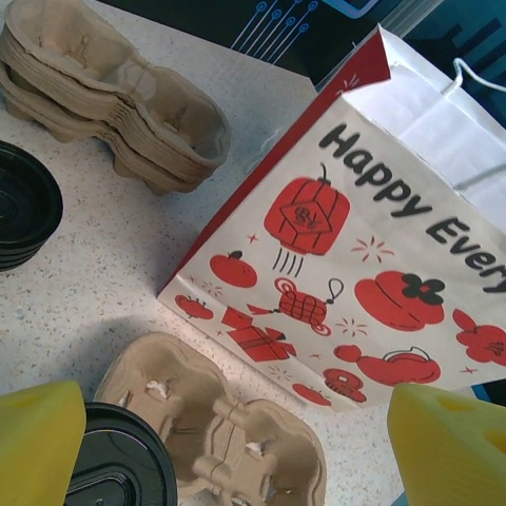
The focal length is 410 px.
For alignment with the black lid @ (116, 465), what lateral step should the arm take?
Something like 5.5cm to the left.
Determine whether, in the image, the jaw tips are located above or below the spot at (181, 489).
The jaw tips appear above the spot at (181, 489) in the image.
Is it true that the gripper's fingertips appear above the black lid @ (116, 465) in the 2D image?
Yes.
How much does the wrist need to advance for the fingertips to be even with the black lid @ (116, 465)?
I'd say 5.5cm.
